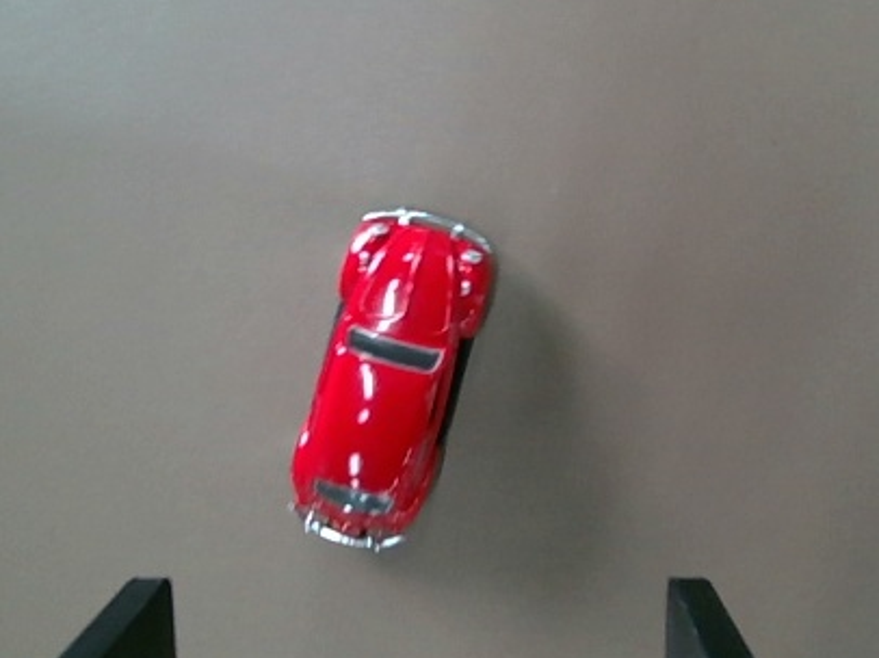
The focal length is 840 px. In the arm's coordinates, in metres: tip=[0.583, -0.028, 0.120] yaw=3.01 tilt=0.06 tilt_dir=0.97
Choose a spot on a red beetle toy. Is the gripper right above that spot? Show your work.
Red beetle toy: pixel (416, 269)
Spot straight below the gripper: (452, 417)
Error right in the image ≈ -0.009 m
Error up in the image ≈ 0.051 m
Image right, in the arm's axes = (cos(yaw), sin(yaw)) = (cos(3.01), sin(3.01)) = (-0.991, 0.131)
Image up, in the arm's axes = (-sin(yaw), cos(yaw)) = (-0.131, -0.991)
Move = error right × image right + error up × image up = -0.009 × (-0.991, 0.131) + 0.051 × (-0.131, -0.991) = (0.002, -0.052) m
New position = tip + move = (0.583, -0.028) + (0.002, -0.052) = (0.585, -0.080) m
Distance to move = √(0.002² + (-0.052)²) = 0.052 m
Lined up (within 0.02 m)? 0.052 ≥ 0.02, so no
